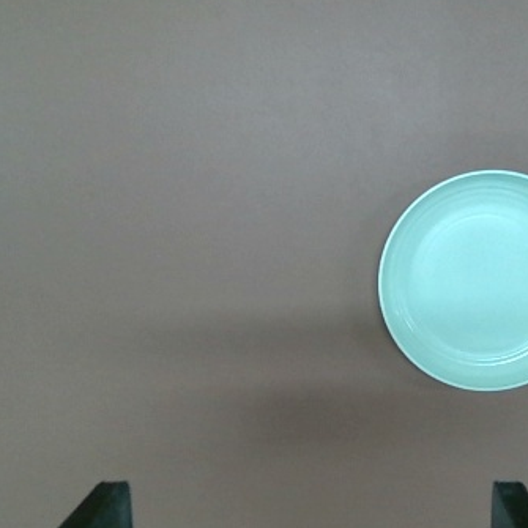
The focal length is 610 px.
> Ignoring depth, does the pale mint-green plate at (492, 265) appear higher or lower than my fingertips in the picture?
higher
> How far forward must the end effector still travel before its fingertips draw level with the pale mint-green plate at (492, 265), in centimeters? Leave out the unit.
39.7
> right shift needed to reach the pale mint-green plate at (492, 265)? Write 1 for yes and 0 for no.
1
